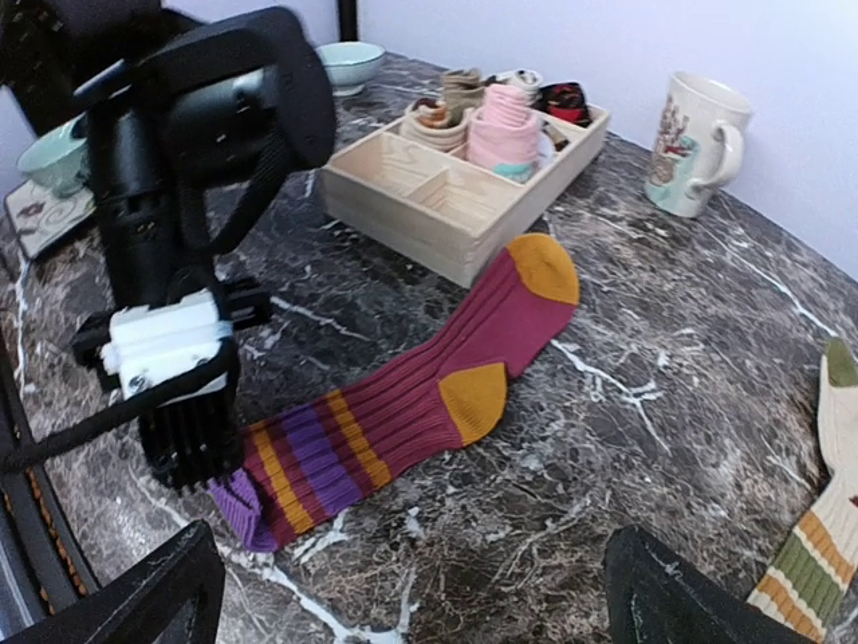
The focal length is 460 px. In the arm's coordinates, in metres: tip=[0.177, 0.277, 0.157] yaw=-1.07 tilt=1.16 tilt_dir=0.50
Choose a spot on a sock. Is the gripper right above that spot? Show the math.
Sock: pixel (323, 455)
Where the gripper would land: (415, 612)
Gap right in the picture ~ -0.054 m
Gap up in the picture ~ 0.087 m
Picture right, in the arm's axes = (cos(yaw), sin(yaw)) = (cos(-1.07), sin(-1.07)) = (0.480, -0.877)
Picture up, in the arm's axes = (-sin(yaw), cos(yaw)) = (0.877, 0.480)
Move = gap right * picture right + gap up * picture up = -0.054 * (0.480, -0.877) + 0.087 * (0.877, 0.480) = (0.050, 0.089) m
Goal = tip + move = (0.177, 0.277) + (0.050, 0.089) = (0.227, 0.366) m
Distance to move = sqrt(0.050**2 + 0.089**2) = 0.102 m
Lined up (within 0.02 m)? 0.102 >= 0.02, so no
